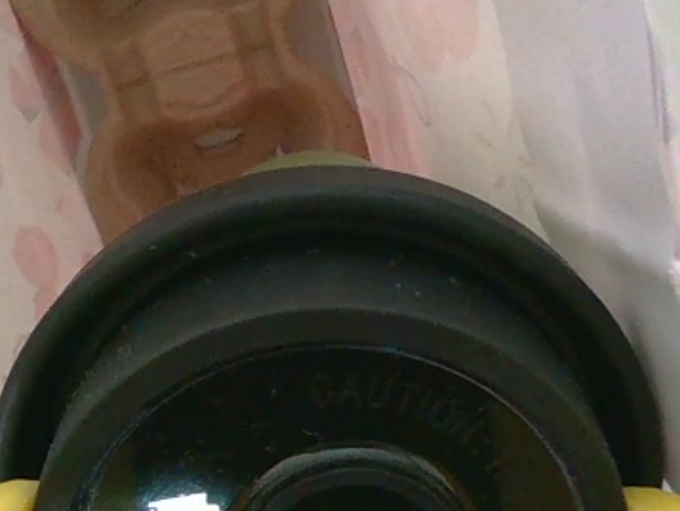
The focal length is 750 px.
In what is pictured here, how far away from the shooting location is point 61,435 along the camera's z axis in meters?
0.079

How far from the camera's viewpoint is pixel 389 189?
86mm

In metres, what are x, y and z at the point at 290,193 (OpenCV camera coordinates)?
(-0.006, -0.007, 0.085)

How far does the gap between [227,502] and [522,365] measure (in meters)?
0.035

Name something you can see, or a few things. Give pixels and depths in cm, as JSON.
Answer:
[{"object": "takeout coffee", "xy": [334, 479], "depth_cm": 7.8}]

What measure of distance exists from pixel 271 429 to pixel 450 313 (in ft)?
0.074

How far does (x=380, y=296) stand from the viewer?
7.8cm

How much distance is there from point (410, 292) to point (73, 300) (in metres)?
0.039

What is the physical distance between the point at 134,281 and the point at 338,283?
1.00 inches

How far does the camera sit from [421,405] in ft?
0.259

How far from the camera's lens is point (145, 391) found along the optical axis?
7.6 centimetres

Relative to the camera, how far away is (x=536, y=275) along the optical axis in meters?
0.088

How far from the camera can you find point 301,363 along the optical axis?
0.078m

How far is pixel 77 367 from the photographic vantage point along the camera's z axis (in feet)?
0.297

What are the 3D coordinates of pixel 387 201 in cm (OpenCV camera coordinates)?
(0.5, -0.6, 8.5)
